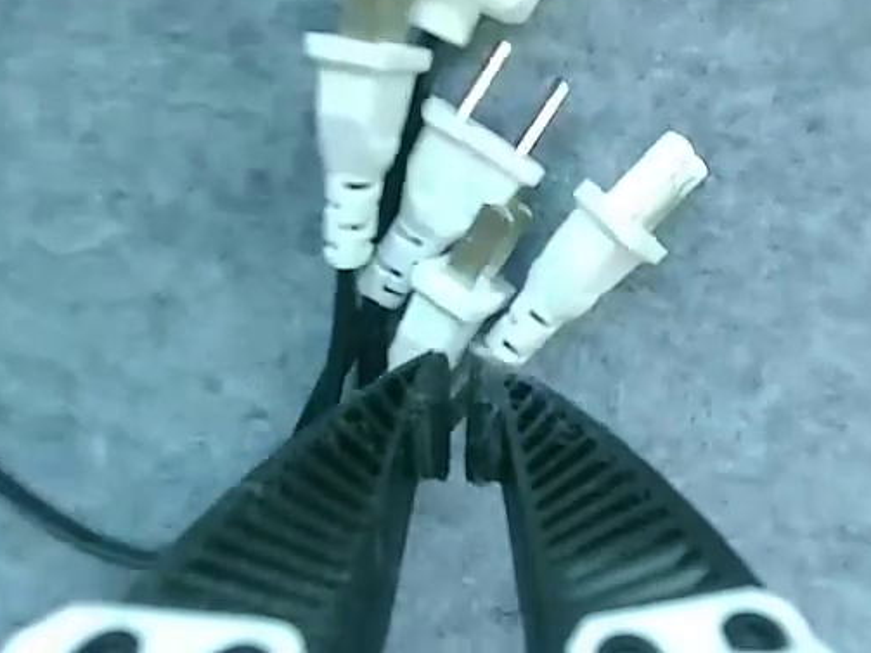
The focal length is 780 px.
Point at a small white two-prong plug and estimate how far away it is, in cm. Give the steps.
Pixel: (461, 290)
Opposite edges: (426, 260), (492, 314)
Span in the image = sqrt((492 - 426)**2 + (314 - 260)**2) = 85 px
Real span ~ 1.5 cm
Depth = focal length * real span / span in the image = 780 * 1.5 / 85 = 13.8 cm
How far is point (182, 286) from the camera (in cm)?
15.7
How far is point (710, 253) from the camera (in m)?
0.144
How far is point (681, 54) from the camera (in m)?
0.142
